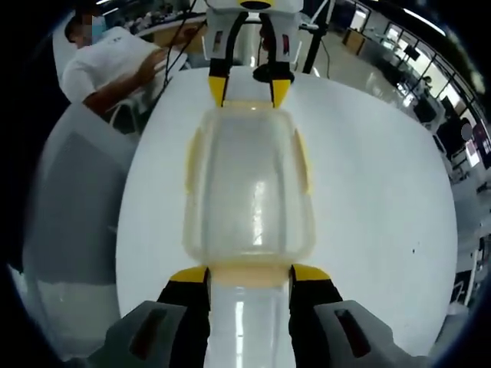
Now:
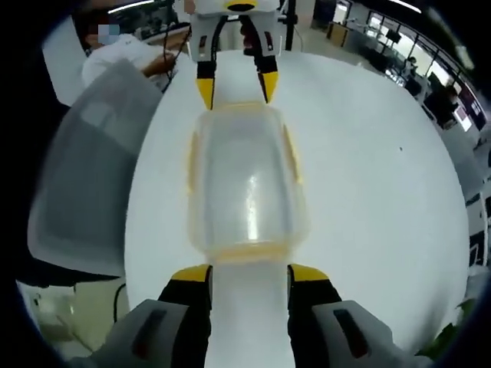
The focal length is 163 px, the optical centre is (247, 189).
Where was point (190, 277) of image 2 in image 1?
on the gripper
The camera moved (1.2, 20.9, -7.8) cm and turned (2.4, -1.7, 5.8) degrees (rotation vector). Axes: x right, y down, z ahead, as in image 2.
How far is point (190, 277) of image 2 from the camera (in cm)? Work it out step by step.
Same point in image 1: it moves with the camera, so can't triangulate
Estimated depth ≈ 8.5 cm
